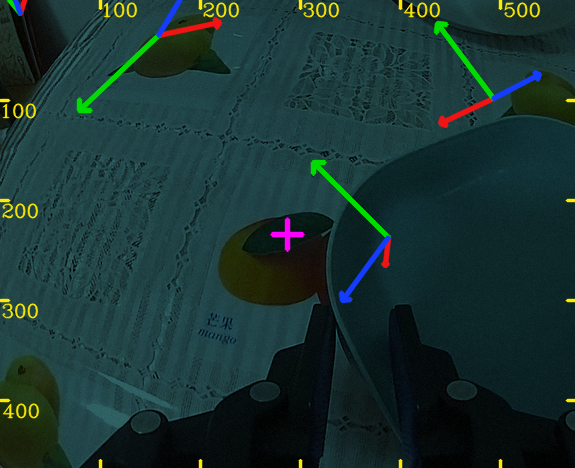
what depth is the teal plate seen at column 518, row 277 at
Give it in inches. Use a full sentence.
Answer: The camera sees the teal plate seen at column 518, row 277 at a depth of 5 inches.
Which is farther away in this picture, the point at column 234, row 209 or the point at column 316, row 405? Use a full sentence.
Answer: In terms of distance to the camera, between the point at column 234, row 209 and the point at column 316, row 405 the larger belongs to the point at column 234, row 209.
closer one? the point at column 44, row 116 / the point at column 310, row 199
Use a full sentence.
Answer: Of the point at column 44, row 116 and the point at column 310, row 199, the shallower in depth is the point at column 310, row 199.
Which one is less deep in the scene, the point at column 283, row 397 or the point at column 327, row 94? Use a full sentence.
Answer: Weighing the point at column 283, row 397 against the point at column 327, row 94 for camera distance, the nearer is the point at column 283, row 397.
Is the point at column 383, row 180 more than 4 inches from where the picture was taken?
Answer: yes
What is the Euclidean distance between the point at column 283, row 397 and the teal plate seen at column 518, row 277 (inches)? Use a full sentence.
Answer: A straight line from the point at column 283, row 397 to the teal plate seen at column 518, row 277 would be 4 inches long.
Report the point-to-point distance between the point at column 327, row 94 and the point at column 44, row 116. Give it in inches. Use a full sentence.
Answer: The vector from the point at column 327, row 94 to the point at column 44, row 116 has a length of 7 inches.
